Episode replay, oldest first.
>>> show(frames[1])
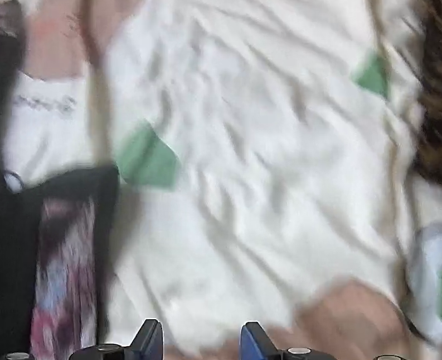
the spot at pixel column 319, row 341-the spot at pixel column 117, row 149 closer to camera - The spot at pixel column 319, row 341.
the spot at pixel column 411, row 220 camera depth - 25.4 cm.
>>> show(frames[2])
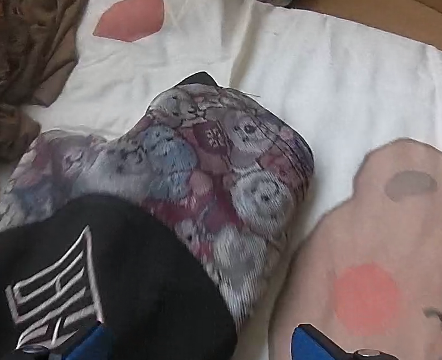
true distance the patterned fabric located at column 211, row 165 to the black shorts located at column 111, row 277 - 7.7 cm.
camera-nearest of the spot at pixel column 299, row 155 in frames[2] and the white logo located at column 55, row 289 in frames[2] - The white logo located at column 55, row 289 in frames[2].
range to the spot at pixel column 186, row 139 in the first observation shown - 33.7 cm.
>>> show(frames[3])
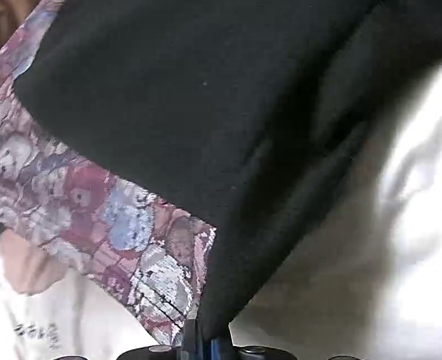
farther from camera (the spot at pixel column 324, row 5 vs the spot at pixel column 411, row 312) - The spot at pixel column 324, row 5.
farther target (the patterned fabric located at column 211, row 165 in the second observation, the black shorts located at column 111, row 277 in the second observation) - The patterned fabric.
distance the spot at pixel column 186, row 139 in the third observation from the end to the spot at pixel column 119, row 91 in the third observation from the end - 9.9 cm.
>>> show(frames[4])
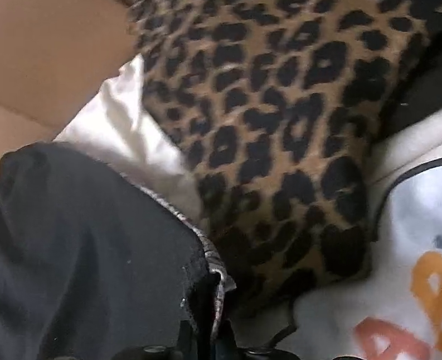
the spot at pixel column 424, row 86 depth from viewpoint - 18.7 cm.
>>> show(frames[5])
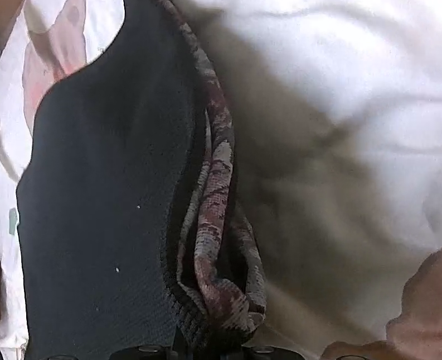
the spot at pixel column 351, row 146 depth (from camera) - 16.7 cm.
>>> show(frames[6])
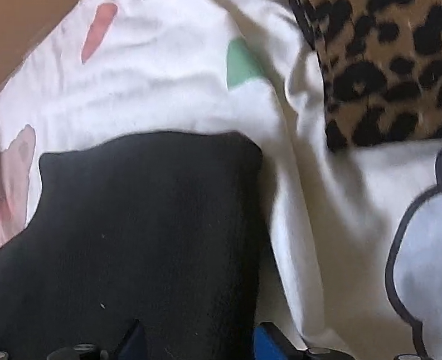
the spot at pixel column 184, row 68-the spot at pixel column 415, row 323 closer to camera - The spot at pixel column 415, row 323.
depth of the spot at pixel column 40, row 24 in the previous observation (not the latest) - 47.6 cm.
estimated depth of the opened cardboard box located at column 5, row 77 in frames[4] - 48.0 cm.
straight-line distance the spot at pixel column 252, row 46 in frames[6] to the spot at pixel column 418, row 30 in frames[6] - 11.5 cm.
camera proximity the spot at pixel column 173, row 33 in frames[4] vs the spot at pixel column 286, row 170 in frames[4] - The spot at pixel column 286, row 170 in frames[4].
